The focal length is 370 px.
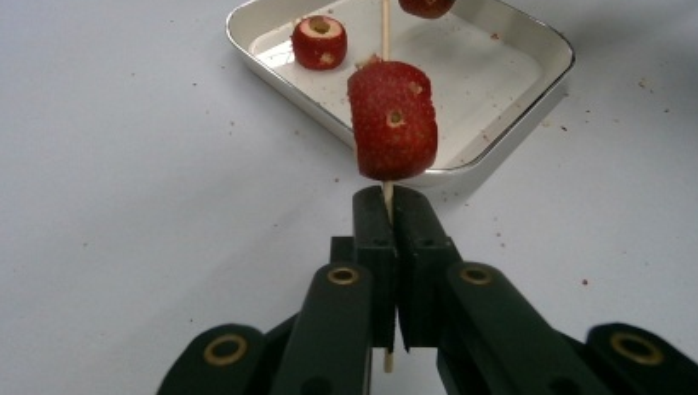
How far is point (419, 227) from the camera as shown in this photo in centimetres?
7.9

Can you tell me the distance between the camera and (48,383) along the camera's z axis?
0.108 meters

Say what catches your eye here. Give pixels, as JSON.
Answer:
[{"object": "thin wooden skewer", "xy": [387, 191]}]

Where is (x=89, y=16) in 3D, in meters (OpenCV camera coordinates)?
(-0.150, -0.105, 0.210)

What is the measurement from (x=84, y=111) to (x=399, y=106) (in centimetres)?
16.5

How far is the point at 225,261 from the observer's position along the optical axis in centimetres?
13.5

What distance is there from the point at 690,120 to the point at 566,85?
69mm

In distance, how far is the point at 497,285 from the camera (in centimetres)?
6.5

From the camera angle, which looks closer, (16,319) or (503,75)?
(16,319)

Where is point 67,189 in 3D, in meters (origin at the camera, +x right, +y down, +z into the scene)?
(-0.113, -0.003, 0.145)

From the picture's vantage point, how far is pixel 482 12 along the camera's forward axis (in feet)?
0.761

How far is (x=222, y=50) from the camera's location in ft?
0.667

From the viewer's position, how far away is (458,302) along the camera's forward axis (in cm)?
6.1

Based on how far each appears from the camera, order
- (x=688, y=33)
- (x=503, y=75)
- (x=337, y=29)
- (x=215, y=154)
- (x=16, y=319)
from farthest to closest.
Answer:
(x=688, y=33)
(x=503, y=75)
(x=337, y=29)
(x=215, y=154)
(x=16, y=319)

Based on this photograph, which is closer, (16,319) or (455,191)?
(16,319)

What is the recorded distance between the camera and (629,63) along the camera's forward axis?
23.5 centimetres

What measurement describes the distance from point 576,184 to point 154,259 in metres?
0.184

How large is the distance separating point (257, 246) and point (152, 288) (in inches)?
1.51
